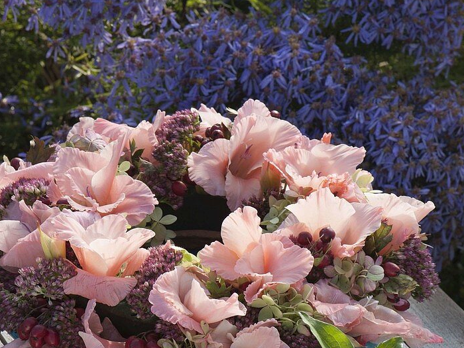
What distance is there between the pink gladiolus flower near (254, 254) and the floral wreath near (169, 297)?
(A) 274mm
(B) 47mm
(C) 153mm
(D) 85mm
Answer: D
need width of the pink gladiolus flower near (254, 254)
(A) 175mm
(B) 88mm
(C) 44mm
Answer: B
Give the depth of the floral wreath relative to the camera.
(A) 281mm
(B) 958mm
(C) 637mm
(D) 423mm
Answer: B
